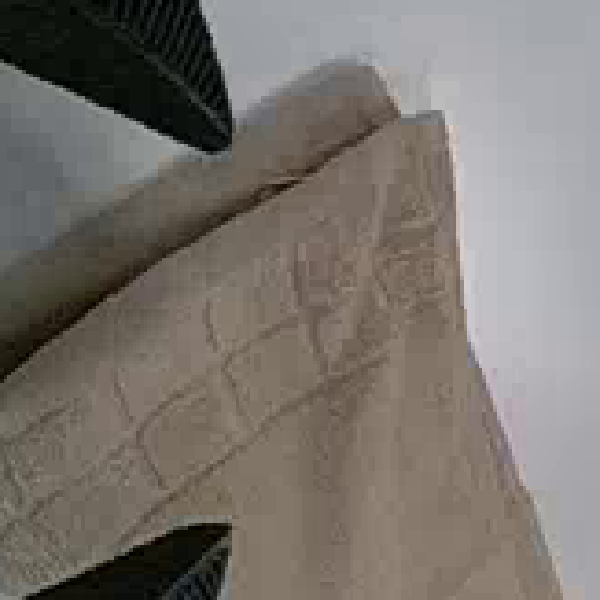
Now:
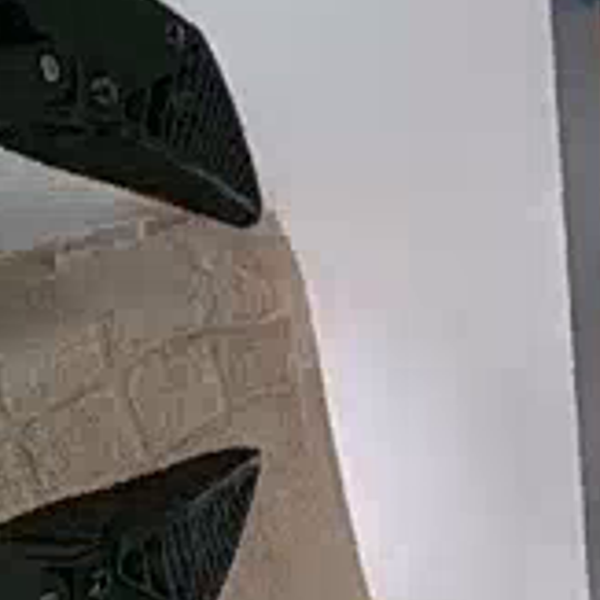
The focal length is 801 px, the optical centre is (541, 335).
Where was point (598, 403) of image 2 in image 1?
out of view
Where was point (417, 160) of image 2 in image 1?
out of view
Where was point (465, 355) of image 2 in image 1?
out of view
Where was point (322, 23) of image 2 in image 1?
out of view
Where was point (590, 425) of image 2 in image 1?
out of view
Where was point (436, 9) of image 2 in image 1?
out of view
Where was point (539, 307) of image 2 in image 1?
out of view
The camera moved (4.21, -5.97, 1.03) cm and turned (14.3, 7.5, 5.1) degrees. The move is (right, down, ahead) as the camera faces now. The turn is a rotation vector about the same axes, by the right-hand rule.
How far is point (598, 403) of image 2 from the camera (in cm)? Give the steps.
Same point in image 1: out of view, so can't triangulate
Depth ≈ 235.6 cm
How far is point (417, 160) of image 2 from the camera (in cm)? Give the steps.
Same point in image 1: out of view, so can't triangulate
Depth ≈ 33.8 cm
